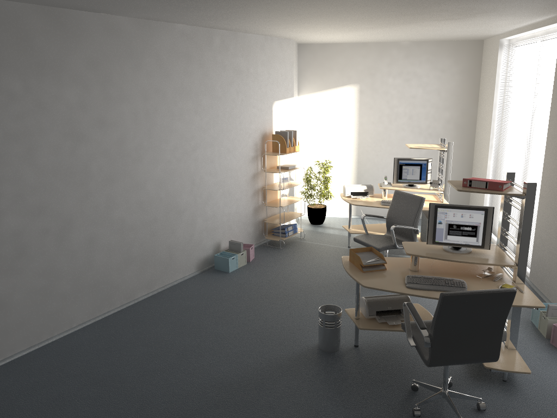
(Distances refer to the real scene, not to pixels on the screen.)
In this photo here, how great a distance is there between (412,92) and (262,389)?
595 cm

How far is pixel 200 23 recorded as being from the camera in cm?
533

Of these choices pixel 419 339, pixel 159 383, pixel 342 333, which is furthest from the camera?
pixel 342 333

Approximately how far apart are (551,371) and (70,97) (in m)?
4.80

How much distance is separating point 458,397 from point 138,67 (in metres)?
4.23

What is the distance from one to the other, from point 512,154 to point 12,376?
637 cm

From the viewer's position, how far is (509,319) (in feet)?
13.2

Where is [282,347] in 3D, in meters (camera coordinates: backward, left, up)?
(-4.39, -0.03, -1.26)

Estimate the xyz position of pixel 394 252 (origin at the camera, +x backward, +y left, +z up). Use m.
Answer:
(-6.86, -1.64, -0.62)

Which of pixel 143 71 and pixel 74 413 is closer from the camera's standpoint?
pixel 74 413

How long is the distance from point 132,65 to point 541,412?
4.72 m

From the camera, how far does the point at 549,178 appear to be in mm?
5276

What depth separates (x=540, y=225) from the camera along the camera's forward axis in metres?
5.48

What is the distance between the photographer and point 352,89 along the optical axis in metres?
8.18

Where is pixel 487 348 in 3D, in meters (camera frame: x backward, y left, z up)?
(-3.22, -1.39, -0.93)

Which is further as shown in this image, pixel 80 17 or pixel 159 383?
pixel 80 17

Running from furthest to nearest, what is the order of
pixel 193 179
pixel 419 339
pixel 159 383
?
pixel 193 179, pixel 159 383, pixel 419 339

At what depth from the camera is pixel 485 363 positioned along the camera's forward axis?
3856 millimetres

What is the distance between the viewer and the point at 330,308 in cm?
441

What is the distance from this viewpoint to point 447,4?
14.0 ft

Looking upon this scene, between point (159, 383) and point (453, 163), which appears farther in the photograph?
point (453, 163)

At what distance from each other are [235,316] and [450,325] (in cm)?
246

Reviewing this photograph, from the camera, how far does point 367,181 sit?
336 inches
